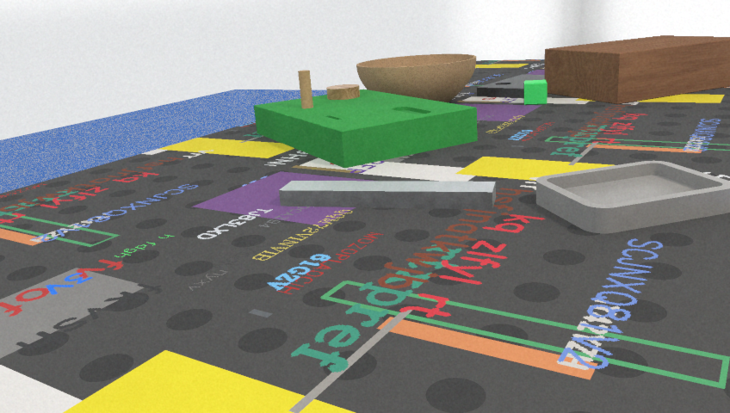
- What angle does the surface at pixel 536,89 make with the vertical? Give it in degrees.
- 0°.
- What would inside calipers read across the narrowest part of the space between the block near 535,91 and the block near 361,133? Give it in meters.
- 0.15 m.
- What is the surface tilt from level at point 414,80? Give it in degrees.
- 70°.
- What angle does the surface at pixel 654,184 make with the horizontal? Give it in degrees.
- 0°.
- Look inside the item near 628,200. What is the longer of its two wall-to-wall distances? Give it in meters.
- 0.08 m.
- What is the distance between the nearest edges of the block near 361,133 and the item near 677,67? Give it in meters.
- 0.21 m.
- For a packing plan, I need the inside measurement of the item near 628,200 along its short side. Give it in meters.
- 0.06 m.
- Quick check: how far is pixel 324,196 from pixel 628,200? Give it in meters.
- 0.18 m.
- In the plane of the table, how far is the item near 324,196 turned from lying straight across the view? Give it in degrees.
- 16°.
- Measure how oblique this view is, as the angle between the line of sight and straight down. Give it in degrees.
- 72°.
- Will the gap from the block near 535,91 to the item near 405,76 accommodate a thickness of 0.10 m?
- No.
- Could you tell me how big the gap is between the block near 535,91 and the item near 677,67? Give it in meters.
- 0.04 m.
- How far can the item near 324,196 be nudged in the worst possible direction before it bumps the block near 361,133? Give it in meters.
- 0.07 m.
